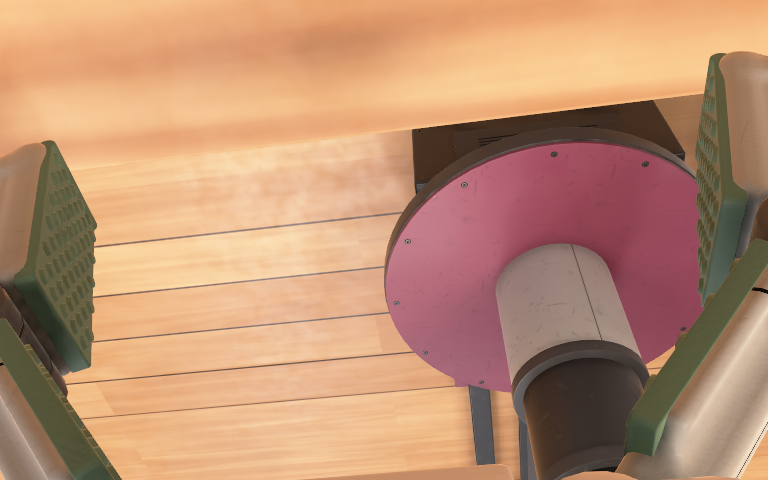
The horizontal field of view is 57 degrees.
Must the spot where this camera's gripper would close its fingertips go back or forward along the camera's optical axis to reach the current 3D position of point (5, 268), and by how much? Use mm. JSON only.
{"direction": "back", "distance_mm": 38}

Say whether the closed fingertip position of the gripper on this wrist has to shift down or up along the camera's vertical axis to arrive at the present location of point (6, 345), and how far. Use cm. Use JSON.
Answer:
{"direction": "down", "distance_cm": 3.7}

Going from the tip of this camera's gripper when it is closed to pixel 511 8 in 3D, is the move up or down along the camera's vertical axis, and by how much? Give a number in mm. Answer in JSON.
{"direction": "up", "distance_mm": 53}

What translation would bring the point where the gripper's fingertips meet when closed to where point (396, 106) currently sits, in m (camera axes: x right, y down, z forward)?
(0.006, -0.026, 0.090)

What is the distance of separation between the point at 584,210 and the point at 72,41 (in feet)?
2.518

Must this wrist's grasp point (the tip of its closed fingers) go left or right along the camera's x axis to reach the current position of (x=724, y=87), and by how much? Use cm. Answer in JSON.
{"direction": "right", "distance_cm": 6.5}

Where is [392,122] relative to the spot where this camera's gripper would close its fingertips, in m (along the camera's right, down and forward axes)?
(0.005, -0.021, 0.094)

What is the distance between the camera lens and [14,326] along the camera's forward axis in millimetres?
115

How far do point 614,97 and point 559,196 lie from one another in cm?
66.7

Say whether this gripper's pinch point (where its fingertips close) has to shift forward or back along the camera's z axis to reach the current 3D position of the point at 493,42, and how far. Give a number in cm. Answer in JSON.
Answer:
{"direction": "forward", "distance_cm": 7.5}

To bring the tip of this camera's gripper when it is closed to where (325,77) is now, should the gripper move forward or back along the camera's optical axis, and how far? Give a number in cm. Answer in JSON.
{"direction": "forward", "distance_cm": 8.3}

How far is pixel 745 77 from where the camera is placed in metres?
0.132

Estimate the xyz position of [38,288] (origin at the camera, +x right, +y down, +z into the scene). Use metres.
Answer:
(-0.058, 0.008, 0.119)

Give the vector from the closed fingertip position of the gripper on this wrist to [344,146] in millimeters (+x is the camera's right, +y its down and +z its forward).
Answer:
(-63, -132, 996)

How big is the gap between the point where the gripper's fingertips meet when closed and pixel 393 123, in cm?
9.7

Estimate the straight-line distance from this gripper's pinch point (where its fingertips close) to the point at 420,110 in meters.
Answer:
0.095

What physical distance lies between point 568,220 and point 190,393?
0.987 meters

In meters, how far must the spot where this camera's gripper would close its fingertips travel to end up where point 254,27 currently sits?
0.096

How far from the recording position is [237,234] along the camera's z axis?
1.270 meters

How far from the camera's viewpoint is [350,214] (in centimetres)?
124.0
